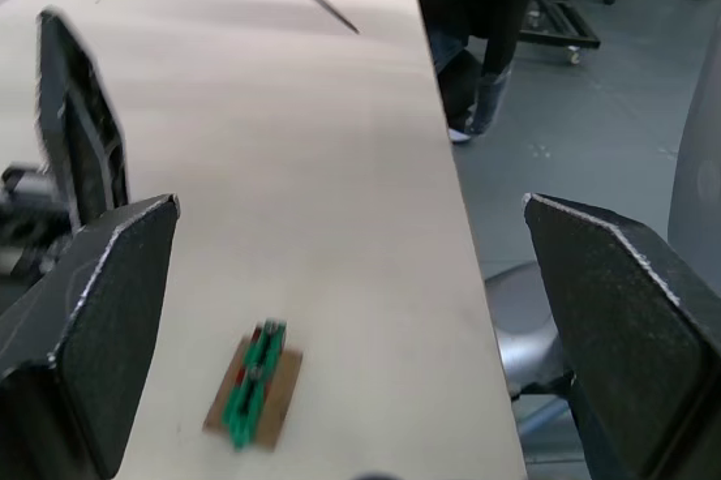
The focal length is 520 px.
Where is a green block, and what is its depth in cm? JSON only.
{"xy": [256, 381], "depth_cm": 19.3}
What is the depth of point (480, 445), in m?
0.192
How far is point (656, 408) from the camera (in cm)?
6.5
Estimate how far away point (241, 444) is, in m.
0.183
